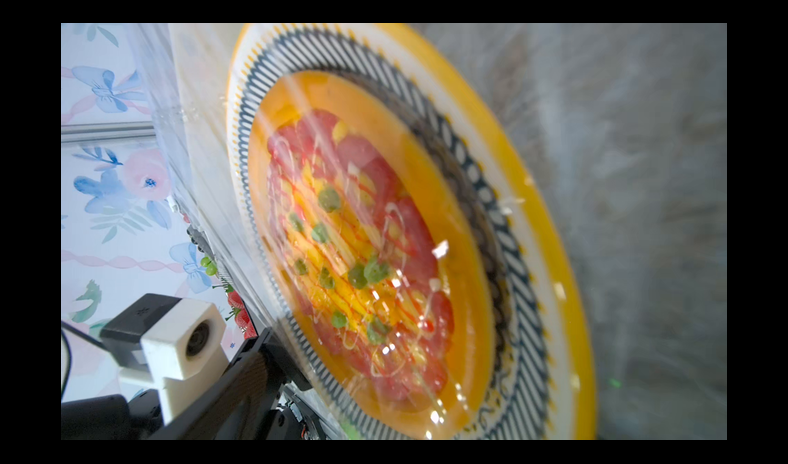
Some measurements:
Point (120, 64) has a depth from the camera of 50 centimeters.
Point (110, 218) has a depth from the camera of 60 centimeters.
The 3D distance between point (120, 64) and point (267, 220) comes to 67 centimeters.
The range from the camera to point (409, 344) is 10 centimeters.
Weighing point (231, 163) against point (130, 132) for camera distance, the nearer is point (231, 163).
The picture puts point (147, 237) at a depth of 63 centimeters.
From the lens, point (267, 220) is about 16 centimeters away.
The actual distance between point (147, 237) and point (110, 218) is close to 9 centimeters.
